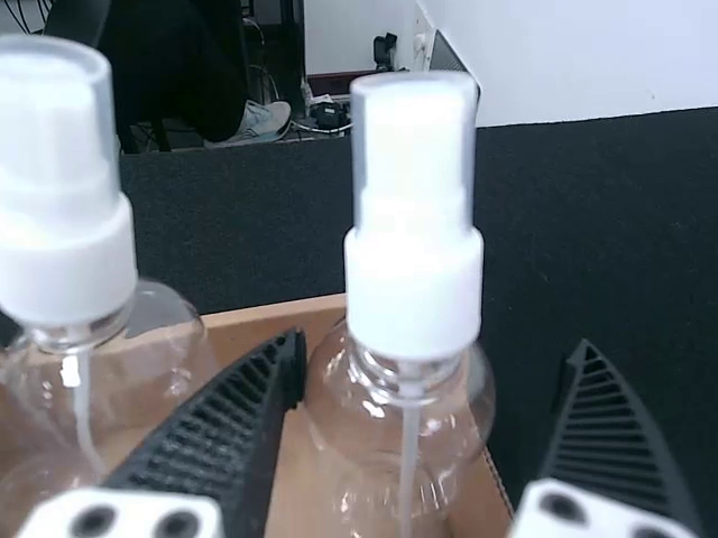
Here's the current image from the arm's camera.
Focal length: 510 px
From the lens, the capped bottle seen at column 410, row 270 is about 9.2 centimetres away.
Between point column 313, row 38 and point column 643, row 473, the object deeper in the scene is point column 313, row 38.
As far as I can tell, point column 561, row 475 is 8.3 centimetres from the camera.
The camera sees point column 635, row 501 at a depth of 7.8 centimetres.
As for point column 313, row 76 and point column 646, row 33, the farther away is point column 313, row 76.
The camera sees point column 44, row 315 at a depth of 9.4 centimetres.
The distance separating point column 561, row 475 and the capped bottle seen at column 410, row 270 is roughly 4.2 centimetres.
